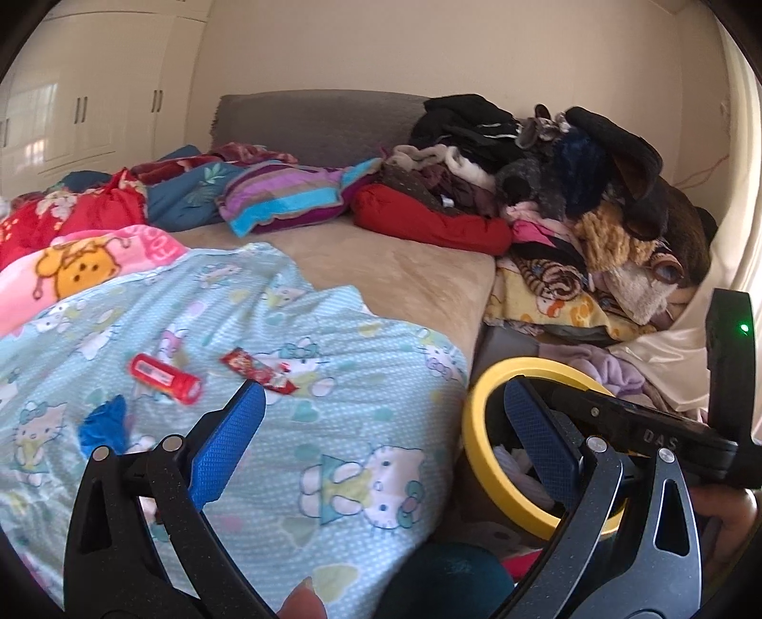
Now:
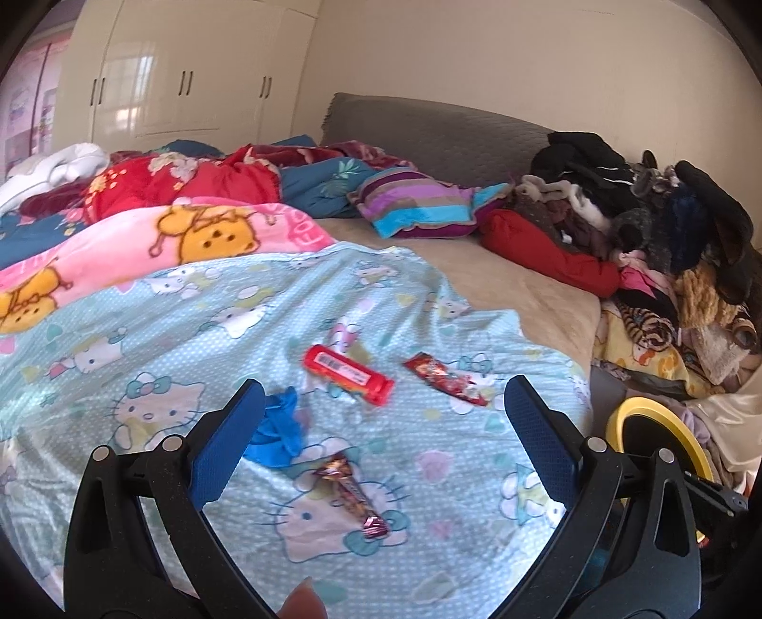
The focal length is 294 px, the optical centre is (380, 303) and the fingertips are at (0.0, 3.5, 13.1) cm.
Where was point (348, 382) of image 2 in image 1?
[158, 384]
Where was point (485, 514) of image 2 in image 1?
[279, 511]
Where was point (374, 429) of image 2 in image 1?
[182, 426]
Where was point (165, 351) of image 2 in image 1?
[42, 381]
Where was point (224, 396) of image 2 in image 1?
[78, 411]
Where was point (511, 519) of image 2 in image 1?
[311, 517]
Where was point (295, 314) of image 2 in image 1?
[133, 329]
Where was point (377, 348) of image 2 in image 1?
[200, 349]
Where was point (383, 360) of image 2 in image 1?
[202, 359]
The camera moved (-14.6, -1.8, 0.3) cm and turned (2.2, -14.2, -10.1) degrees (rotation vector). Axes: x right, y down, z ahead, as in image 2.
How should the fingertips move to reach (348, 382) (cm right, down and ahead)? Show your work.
Match in image 1: (158, 384)
Lens distortion: too large to triangulate
Depth ≈ 27.5 cm
Right of the camera ≈ -3.1 cm
Down from the camera ≈ 7.6 cm
From the fingertips = (right, down, depth) - fingertips = (-3.1, 7.6, 27.5) - (0.0, 3.5, 13.1) = (-3.1, 4.1, 14.4) cm
Is that point where the fingertips would close? no
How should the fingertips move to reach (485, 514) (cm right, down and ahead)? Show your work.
Match in image 1: (279, 511)
Lens distortion: too large to triangulate
Depth ≈ 18.3 cm
Right of the camera ≈ 8.6 cm
Down from the camera ≈ 17.3 cm
From the fingertips = (right, down, depth) - fingertips = (8.6, 17.3, 18.3) - (0.0, 3.5, 13.1) = (8.6, 13.8, 5.2) cm
Is that point where the fingertips would close? no
